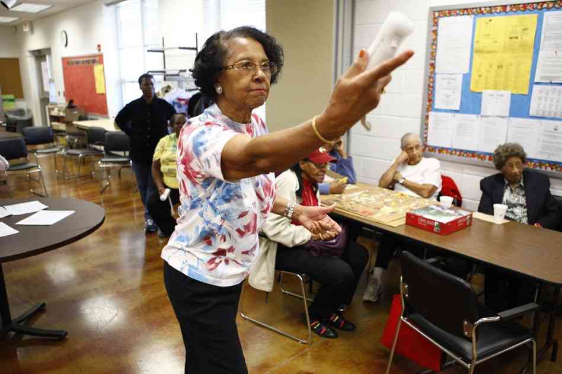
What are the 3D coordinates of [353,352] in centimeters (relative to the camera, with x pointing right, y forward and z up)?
(42, 249, -97)

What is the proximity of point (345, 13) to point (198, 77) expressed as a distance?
3.20m

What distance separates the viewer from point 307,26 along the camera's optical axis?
13.7 ft

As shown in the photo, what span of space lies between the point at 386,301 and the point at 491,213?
0.99 m

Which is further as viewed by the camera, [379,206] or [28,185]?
[28,185]

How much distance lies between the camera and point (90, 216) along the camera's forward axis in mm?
2508

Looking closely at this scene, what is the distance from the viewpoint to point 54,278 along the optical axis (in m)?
3.45

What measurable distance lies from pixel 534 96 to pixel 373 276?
5.86 feet

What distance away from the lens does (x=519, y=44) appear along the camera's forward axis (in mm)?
3141

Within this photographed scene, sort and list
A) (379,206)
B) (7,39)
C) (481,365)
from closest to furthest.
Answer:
(481,365), (379,206), (7,39)

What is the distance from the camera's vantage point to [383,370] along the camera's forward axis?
2318 mm

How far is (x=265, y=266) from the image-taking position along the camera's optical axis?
247 cm

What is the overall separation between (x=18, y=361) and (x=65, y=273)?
3.99ft

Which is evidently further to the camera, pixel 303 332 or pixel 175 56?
pixel 175 56

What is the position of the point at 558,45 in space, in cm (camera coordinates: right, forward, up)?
(195, 297, 99)

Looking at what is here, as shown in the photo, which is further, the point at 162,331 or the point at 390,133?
the point at 390,133

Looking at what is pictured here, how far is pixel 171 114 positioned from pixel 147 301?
2198 mm

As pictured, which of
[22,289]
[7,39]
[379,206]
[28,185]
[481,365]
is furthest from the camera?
[7,39]

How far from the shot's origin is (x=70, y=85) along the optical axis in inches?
391

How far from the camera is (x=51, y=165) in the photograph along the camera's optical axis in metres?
8.16

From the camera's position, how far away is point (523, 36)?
10.2ft

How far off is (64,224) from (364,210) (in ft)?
5.72

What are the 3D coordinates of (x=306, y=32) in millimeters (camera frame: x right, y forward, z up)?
(250, 4207, 1537)
